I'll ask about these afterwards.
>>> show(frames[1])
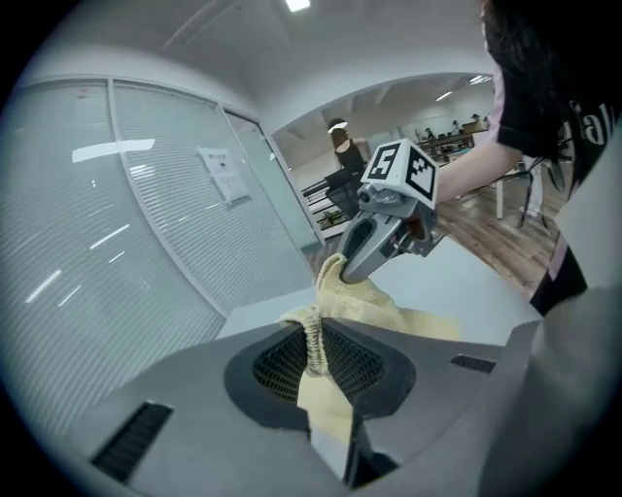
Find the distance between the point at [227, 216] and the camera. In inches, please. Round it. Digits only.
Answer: 35
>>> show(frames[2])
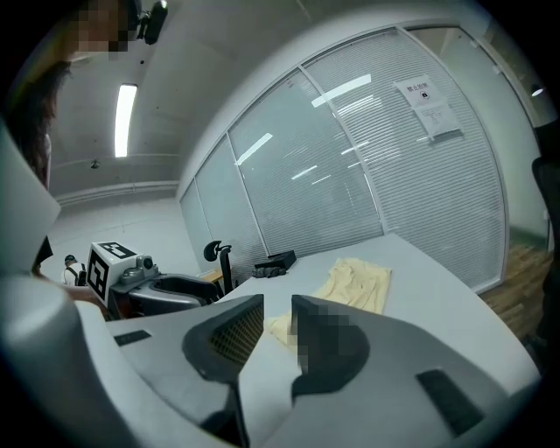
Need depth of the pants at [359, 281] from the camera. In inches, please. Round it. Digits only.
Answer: 15
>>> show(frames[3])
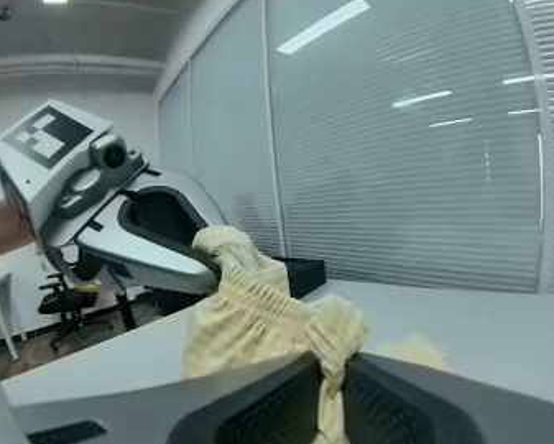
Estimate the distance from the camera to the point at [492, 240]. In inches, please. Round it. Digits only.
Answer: 21
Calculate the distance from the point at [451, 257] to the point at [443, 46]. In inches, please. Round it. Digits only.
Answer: 26
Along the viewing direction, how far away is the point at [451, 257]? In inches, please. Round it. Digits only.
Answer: 25
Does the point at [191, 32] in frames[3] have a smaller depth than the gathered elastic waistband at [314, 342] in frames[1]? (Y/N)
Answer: N
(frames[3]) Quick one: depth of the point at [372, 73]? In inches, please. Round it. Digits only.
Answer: 29
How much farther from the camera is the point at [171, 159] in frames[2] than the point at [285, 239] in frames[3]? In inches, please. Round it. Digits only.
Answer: 47
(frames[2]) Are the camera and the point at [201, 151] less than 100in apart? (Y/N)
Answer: Y
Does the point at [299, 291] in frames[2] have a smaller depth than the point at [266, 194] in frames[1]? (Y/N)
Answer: Y
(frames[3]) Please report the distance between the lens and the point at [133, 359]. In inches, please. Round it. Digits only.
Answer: 20
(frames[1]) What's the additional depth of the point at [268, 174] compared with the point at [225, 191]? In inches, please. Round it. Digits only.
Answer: 31
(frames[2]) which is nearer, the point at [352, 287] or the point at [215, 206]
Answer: point at [352, 287]
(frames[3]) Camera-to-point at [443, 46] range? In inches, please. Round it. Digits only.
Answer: 21
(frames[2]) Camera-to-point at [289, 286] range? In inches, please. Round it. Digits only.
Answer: 23
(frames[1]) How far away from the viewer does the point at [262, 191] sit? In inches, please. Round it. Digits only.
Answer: 56
